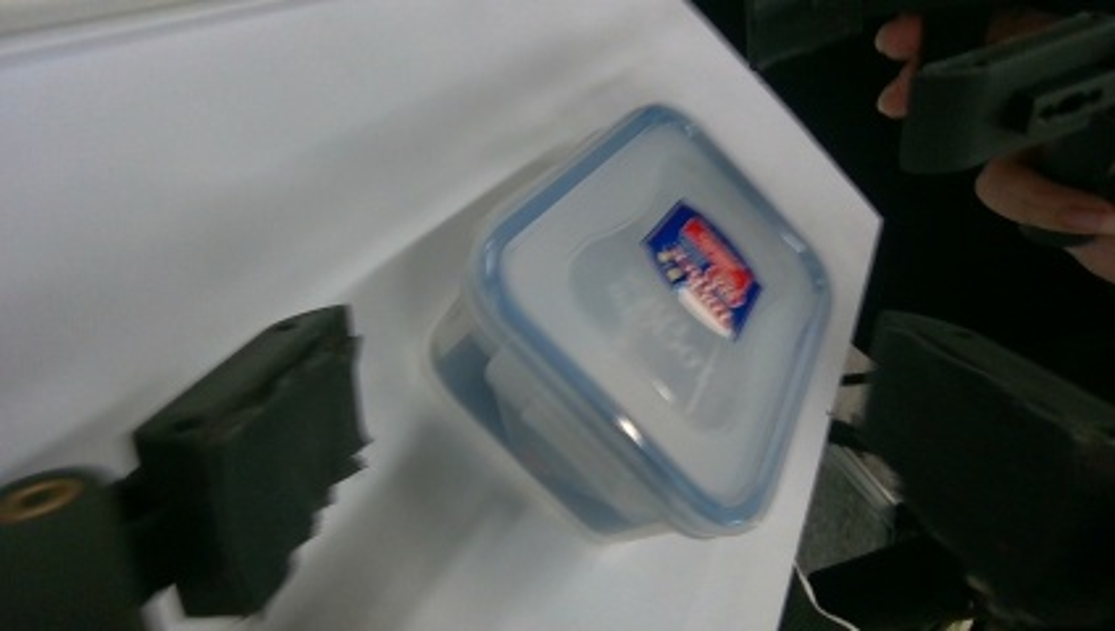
the box width - 9cm
the box camera distance - 13cm
